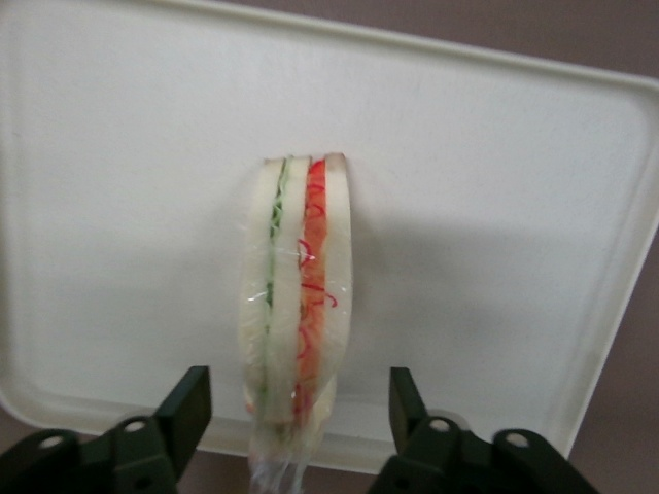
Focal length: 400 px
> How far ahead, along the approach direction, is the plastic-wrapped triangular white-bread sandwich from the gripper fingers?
Along the gripper's pointing direction, the plastic-wrapped triangular white-bread sandwich lies ahead of the fingertips by 0.011 m.
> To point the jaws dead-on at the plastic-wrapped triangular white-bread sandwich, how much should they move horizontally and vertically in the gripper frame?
The end effector points straight at the plastic-wrapped triangular white-bread sandwich after shifting 0.003 m to the left and 0.026 m up.
